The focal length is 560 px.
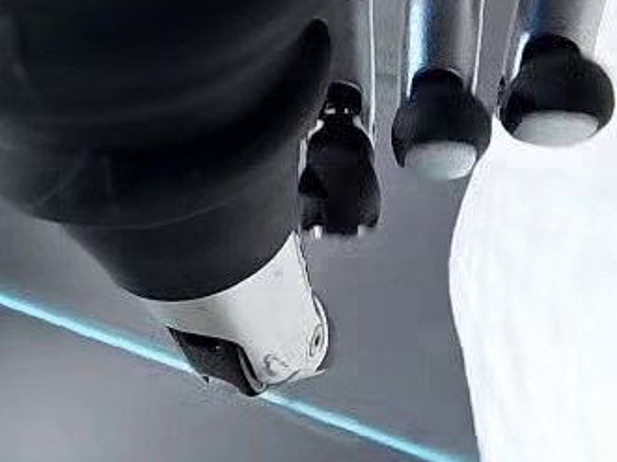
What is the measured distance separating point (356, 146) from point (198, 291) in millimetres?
83

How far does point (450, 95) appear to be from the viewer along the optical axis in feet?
0.43

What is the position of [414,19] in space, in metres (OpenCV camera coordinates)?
(0.025, -0.050, 0.130)

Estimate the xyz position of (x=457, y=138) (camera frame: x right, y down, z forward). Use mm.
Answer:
(35, -22, 128)

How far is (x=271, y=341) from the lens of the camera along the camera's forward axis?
0.13 meters

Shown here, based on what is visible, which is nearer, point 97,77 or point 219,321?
point 97,77

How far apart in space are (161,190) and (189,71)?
1.7 centimetres

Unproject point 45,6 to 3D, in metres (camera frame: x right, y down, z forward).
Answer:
(-0.024, -0.020, 0.052)

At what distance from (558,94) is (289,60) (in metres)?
0.07

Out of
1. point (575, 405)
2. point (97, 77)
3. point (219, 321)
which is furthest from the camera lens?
point (575, 405)

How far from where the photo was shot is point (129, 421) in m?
1.72

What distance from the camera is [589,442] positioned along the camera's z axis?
291 mm

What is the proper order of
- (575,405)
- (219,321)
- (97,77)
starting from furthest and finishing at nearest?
(575,405) → (219,321) → (97,77)

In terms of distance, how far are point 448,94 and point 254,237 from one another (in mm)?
66

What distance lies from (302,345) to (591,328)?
267 mm

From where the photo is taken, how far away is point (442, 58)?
0.13 metres

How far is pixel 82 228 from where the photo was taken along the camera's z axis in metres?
0.08

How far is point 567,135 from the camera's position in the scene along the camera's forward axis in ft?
0.39

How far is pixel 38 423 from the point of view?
5.723 feet

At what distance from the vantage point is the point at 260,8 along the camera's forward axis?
0.06 m

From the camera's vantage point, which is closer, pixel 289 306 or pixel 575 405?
pixel 289 306
